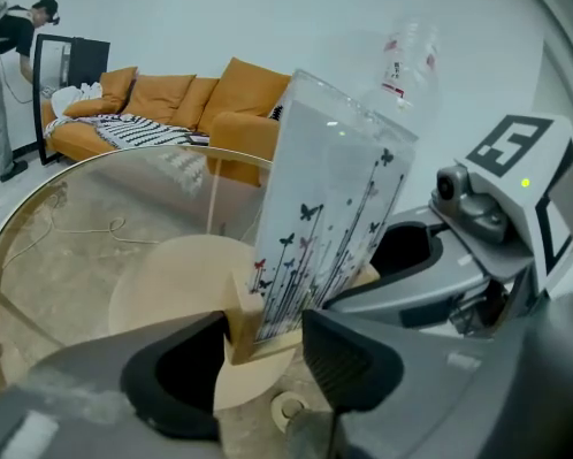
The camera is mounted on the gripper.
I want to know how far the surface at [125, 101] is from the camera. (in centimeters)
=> Looks like 73.1cm.
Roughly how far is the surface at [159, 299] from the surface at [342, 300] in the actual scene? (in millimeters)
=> About 383mm apart.
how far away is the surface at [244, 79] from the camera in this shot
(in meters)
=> Close to 0.696m.
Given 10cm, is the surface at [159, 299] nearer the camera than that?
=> No.
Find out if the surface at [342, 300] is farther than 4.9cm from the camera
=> Yes.
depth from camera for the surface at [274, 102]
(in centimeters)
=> Estimated at 77.4cm.
